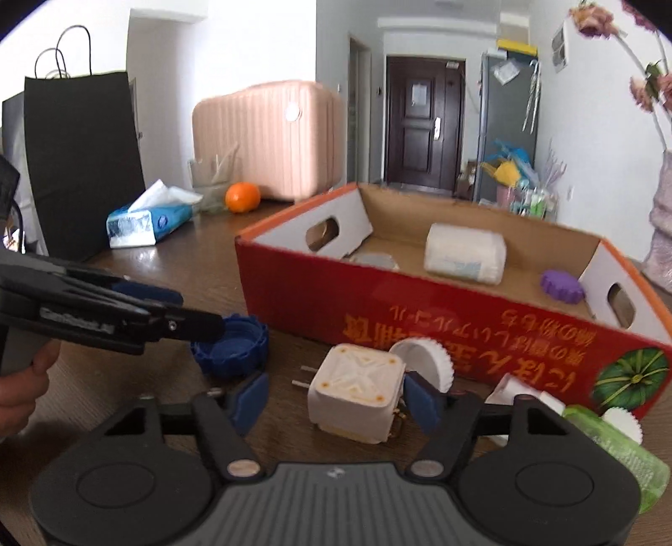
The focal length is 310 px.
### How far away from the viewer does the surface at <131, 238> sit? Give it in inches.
16 in

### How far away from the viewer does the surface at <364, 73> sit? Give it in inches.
126 in

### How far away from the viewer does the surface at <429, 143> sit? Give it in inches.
158 in

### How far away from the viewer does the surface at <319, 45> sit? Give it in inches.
83 in

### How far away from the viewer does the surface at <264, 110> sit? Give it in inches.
19 in

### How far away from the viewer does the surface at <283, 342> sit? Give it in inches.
9 in

